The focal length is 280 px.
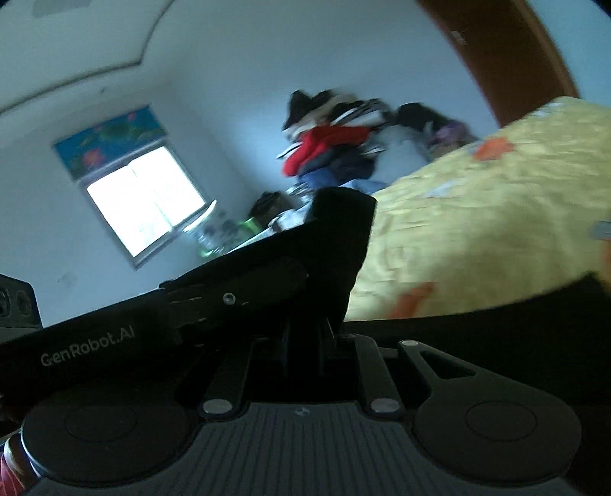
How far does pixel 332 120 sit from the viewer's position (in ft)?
6.404

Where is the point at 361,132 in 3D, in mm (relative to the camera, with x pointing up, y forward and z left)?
(909, 1919, -407)

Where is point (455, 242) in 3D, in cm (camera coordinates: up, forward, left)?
(1.9, 33.7, -19.6)

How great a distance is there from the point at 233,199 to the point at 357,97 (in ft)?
5.613

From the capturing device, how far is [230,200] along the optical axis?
9.951 ft

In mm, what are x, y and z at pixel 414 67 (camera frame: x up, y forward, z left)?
(1527, 1802, -872)

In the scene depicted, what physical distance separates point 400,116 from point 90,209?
9.106 ft

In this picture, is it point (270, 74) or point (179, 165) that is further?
point (179, 165)

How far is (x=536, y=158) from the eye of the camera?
0.320 metres

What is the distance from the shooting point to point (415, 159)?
1.729 metres

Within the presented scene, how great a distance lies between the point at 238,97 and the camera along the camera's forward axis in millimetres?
2611

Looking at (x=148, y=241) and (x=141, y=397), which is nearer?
(x=141, y=397)

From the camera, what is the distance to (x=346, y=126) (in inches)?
75.16

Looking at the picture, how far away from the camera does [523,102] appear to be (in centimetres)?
148.8

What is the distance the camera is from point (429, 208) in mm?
469

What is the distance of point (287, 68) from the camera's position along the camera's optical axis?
2.236 m

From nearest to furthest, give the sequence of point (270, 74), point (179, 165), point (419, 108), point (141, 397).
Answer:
1. point (141, 397)
2. point (419, 108)
3. point (270, 74)
4. point (179, 165)

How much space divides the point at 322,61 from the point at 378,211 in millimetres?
2169

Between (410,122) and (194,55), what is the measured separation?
2466 millimetres

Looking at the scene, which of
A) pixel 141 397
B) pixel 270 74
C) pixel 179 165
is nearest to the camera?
pixel 141 397

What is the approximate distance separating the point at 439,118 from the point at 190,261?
2.466 m

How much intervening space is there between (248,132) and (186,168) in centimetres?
77.3
